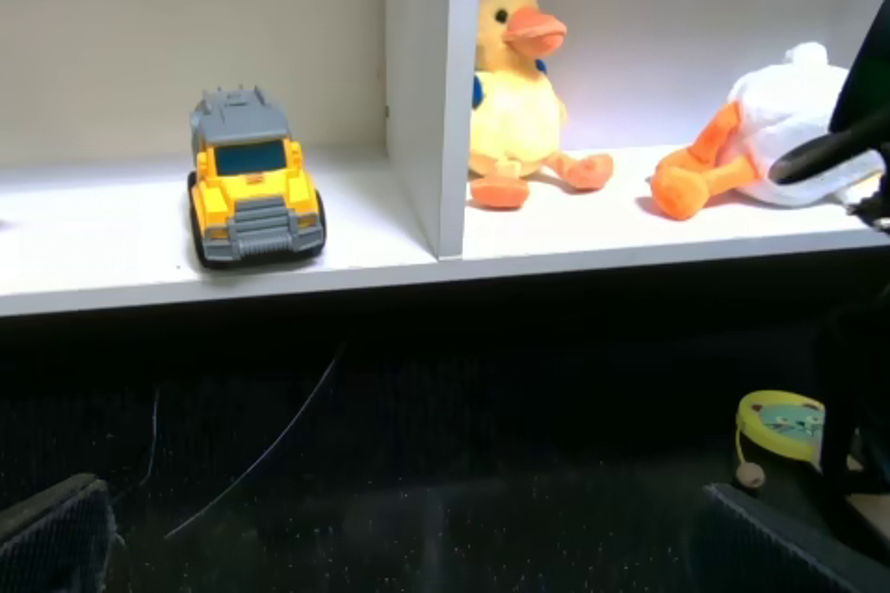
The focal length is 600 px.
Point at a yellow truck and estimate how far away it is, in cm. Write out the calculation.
Location: (257, 214)
Opposite edges: (240, 90), (263, 262)
Span in pixels = sqrt((263 - 240)**2 + (262 - 90)**2) = 174 px
True span ~ 8.5 cm
Depth = focal length * true span / span in pixels = 600 * 8.5 / 174 = 29.3 cm
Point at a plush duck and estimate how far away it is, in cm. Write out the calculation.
Location: (773, 118)
Opposite edges: (732, 90), (778, 206)
Span in pixels = sqrt((778 - 732)**2 + (206 - 90)**2) = 125 px
True span ~ 6.9 cm
Depth = focal length * true span / span in pixels = 600 * 6.9 / 125 = 33.1 cm
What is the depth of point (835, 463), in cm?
27.2
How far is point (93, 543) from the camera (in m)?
0.095
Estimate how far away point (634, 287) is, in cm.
44.9
